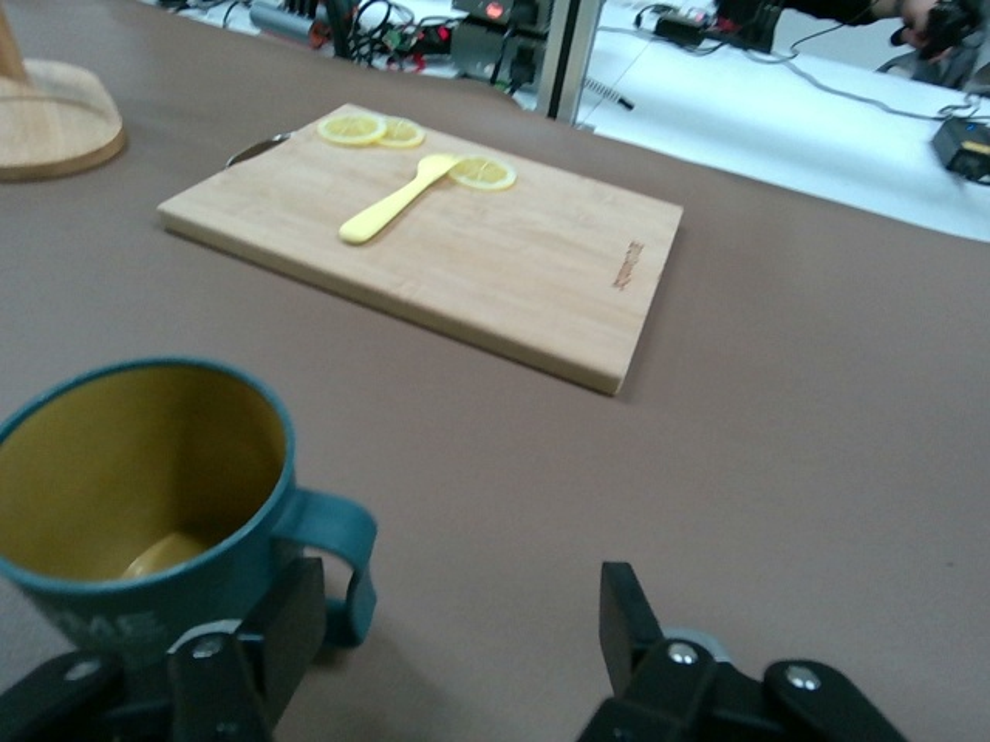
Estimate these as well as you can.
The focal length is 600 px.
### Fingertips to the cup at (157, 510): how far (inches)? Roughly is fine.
6

